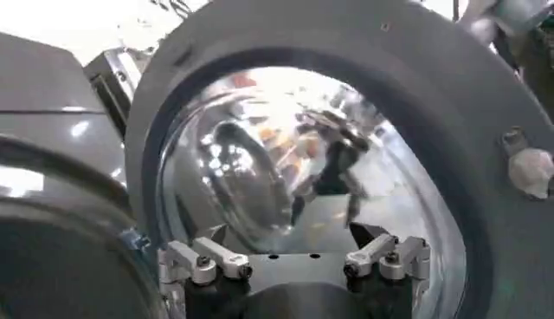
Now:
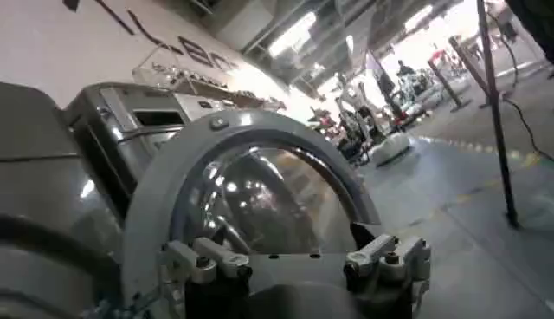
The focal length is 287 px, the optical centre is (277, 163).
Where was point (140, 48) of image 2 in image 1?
out of view
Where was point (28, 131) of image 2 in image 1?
[66, 89]
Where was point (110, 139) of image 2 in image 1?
[126, 100]
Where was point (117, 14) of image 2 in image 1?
out of view
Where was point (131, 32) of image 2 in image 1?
out of view
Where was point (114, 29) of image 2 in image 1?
out of view
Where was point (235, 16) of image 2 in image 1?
out of view
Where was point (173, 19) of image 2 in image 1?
out of view
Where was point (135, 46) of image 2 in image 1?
out of view
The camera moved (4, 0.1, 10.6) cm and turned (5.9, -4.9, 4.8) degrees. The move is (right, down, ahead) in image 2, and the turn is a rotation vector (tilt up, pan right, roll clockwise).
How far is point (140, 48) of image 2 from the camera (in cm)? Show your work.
Match in image 1: out of view, so can't triangulate
Depth by eye ≈ 255.5 cm
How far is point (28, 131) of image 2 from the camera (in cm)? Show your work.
Match in image 1: (66, 89)
Lens distortion: small
With the camera's turn undone = (66, 89) rotated by (-5.9, 4.9, -4.8) degrees = (101, 138)
Parallax in x = 101 - 28 = 73 px
Pixels from centre = 101 - 277 = -176 px
Depth = (focal length × move right - pixels from centre × move ahead) / parallax = (287 × 4 - (-176) × 10.6) / 73 = (1148 - (-1865.6)) / 73 = 3013.6 / 73 = 41.3 cm
